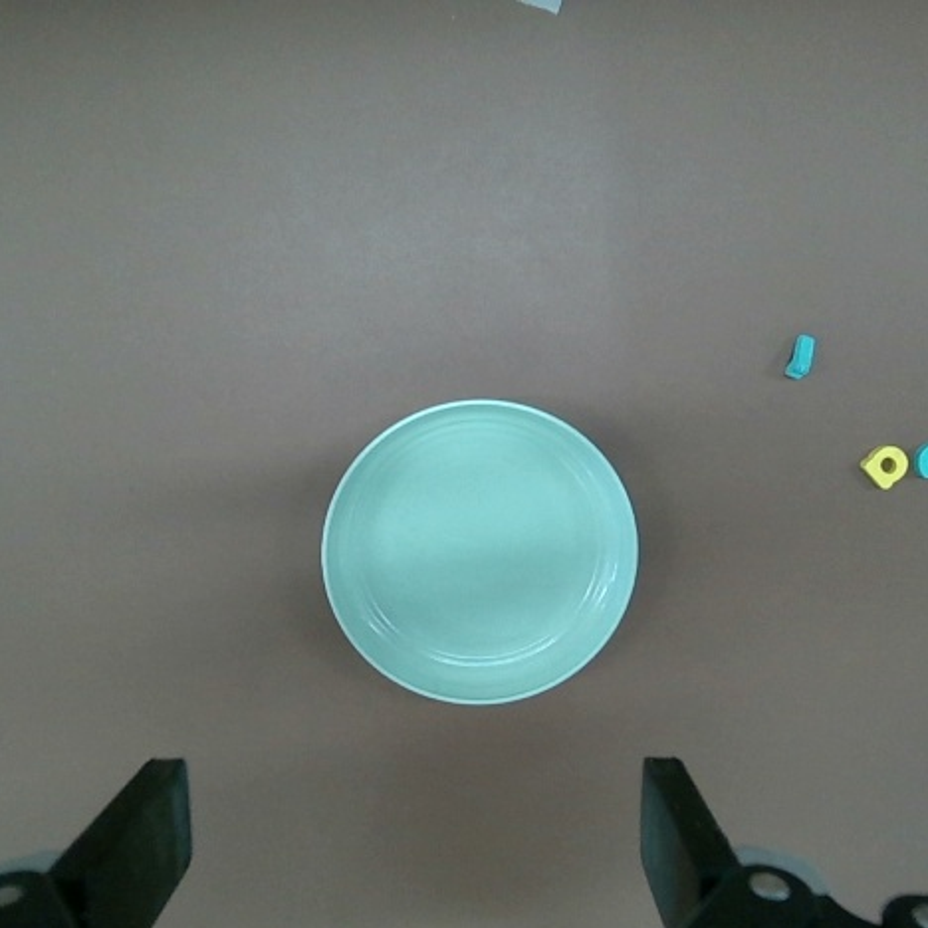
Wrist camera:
The left-right offset of the green plate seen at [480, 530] with respect to the end effector is 1.9 cm to the right.
In the wrist view, the vertical jog that puts the tool tip in line with the green plate is 0.4 cm up.
